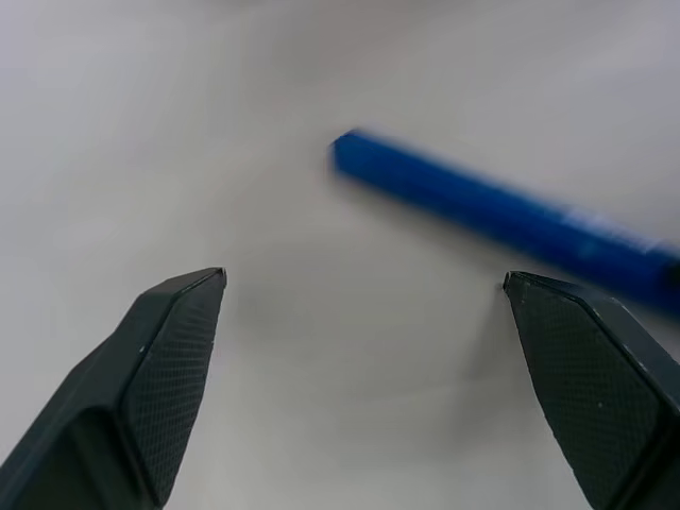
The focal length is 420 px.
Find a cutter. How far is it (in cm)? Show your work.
Position in the image: (499, 219)
Opposite edges: (501, 242), (521, 193)
Size in the image = √((521 - 501)² + (242 - 193)²) = 53 px
Actual size ≈ 1.3 cm
Distance = focal length × actual size / size in the image = 420 × 1.3 / 53 = 10.3 cm
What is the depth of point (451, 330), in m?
0.099
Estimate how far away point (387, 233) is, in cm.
10.8
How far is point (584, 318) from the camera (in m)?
0.067
